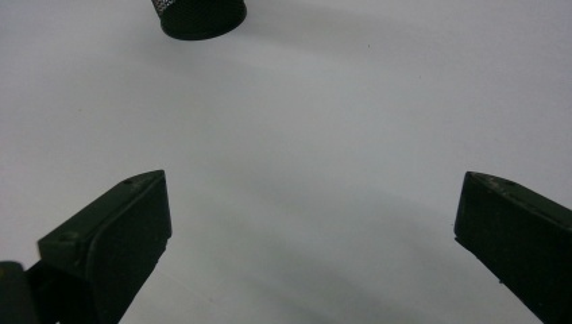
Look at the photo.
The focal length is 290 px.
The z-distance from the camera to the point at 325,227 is 146 millimetres.
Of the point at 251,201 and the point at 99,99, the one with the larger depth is the point at 99,99.
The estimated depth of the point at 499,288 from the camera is 124 millimetres.
